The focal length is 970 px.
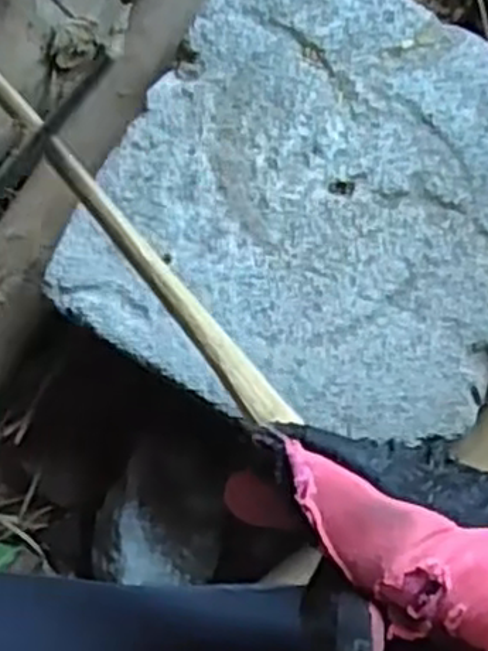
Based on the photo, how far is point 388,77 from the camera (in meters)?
0.419

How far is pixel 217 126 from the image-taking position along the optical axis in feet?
1.372

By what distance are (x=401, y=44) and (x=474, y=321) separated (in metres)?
0.121

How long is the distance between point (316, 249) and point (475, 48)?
10.7 cm

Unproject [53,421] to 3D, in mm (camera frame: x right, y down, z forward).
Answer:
(-100, 50, 499)

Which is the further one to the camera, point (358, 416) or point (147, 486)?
point (147, 486)

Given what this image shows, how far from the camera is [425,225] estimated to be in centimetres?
41.7

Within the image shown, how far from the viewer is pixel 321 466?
0.780 feet

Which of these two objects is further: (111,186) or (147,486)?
(147,486)

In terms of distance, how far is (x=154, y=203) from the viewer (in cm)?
41.3

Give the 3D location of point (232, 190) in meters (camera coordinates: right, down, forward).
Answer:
(-0.005, -0.057, 0.416)

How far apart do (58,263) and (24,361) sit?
99mm

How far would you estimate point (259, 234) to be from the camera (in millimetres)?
414

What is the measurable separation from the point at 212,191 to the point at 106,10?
0.131m

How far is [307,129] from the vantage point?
419 millimetres

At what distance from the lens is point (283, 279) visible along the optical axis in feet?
1.354

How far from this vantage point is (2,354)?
48.8 cm

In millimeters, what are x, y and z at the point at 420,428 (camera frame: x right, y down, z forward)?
(74, 43, 410)

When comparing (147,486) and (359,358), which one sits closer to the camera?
(359,358)

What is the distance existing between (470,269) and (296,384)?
3.47 inches
